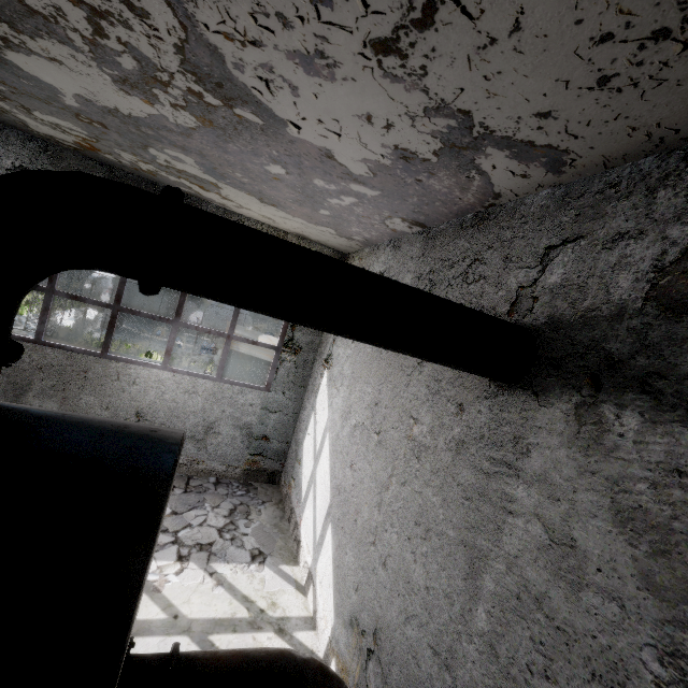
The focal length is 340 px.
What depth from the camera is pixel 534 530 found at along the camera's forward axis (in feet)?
9.07

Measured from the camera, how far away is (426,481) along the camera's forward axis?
412cm

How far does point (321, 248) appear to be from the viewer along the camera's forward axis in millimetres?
9375

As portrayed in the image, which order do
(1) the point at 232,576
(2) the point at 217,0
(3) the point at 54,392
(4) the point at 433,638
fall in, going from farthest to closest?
(3) the point at 54,392
(1) the point at 232,576
(4) the point at 433,638
(2) the point at 217,0

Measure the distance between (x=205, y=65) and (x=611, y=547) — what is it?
5.03 metres

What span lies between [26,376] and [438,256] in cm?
915

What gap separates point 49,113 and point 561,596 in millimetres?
8976

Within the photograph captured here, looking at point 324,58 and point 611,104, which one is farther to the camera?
point 324,58

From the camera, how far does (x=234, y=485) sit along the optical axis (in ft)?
30.4

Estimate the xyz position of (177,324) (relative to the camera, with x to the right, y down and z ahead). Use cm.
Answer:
(-414, -50, 857)

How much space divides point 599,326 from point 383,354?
3.56m

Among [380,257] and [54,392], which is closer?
[380,257]

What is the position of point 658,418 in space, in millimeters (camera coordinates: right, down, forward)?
(2021, 480, 2211)

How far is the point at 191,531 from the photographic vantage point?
699 cm

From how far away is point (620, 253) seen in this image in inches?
106

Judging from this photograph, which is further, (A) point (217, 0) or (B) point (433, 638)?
(B) point (433, 638)

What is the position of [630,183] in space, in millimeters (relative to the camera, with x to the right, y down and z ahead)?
(2303, -1292, 2766)

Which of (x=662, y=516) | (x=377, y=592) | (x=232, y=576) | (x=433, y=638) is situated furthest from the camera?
(x=232, y=576)

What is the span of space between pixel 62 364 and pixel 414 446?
8.17 metres

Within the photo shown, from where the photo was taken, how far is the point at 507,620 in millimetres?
2779

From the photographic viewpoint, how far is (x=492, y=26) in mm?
2025

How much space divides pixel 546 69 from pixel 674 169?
1.24 m

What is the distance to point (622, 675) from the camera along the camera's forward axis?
2055 mm
